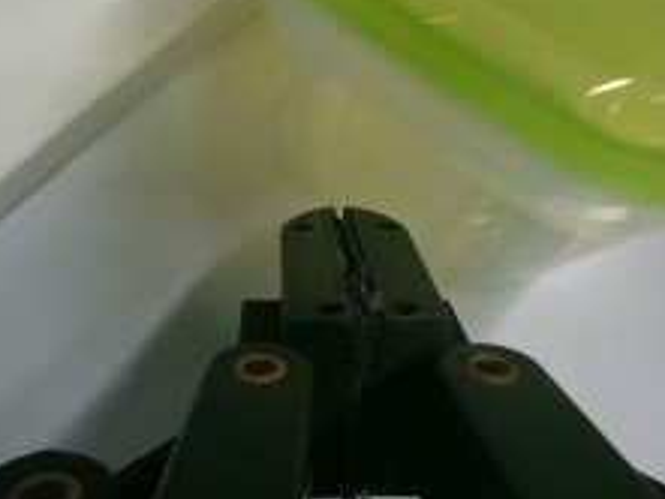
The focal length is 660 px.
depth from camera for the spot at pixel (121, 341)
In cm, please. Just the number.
11.5
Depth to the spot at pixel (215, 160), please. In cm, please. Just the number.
13.6
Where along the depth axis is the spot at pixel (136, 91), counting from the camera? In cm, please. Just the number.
13.4
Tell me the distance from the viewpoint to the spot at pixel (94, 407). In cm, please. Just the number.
10.9
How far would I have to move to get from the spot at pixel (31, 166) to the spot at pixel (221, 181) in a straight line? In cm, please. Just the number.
3.7
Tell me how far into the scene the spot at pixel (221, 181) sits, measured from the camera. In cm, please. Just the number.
13.5
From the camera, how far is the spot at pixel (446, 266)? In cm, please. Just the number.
13.8
